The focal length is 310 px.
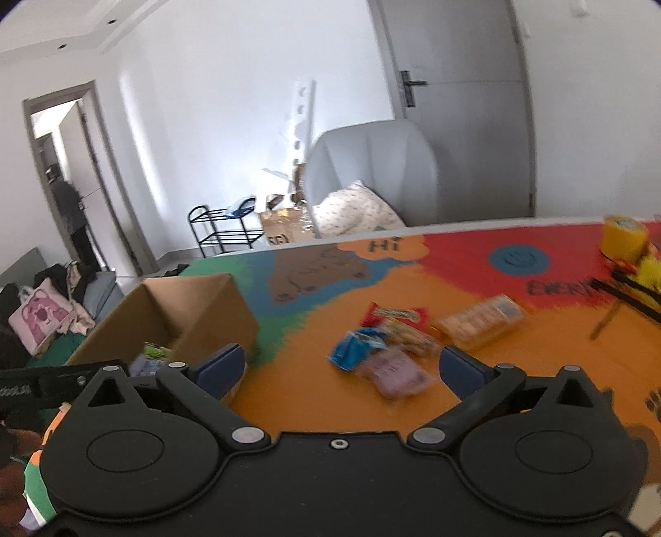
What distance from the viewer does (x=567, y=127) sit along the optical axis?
105.0cm

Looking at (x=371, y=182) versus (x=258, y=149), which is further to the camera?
(x=258, y=149)

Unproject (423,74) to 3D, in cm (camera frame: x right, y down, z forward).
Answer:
(50.3, -119.2, 153.0)

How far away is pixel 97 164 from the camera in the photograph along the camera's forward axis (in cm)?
214.6

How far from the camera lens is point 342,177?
3.575 feet

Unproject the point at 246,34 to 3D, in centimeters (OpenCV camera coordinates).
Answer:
(-63.6, -162.7, 157.8)

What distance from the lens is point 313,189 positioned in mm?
1063

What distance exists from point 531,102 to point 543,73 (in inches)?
12.27

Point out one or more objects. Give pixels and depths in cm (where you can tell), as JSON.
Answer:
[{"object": "blue packet", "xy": [355, 349], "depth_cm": 29.1}, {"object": "purple packet", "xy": [397, 372], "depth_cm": 25.7}, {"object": "grey armchair", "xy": [372, 174], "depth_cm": 107.5}, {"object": "yellow tape roll", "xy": [624, 240]}, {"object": "red packet", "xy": [395, 316], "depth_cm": 32.6}]

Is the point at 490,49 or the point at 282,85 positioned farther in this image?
the point at 282,85

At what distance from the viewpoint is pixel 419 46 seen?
4.706 feet

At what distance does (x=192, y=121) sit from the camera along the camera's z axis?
6.624 ft

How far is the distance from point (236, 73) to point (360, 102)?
925 millimetres

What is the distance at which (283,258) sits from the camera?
0.57 m

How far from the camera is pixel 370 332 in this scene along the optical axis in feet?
1.01

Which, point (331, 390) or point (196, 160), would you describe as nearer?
point (331, 390)

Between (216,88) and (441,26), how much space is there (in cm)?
159.5

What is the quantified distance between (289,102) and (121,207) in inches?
75.22
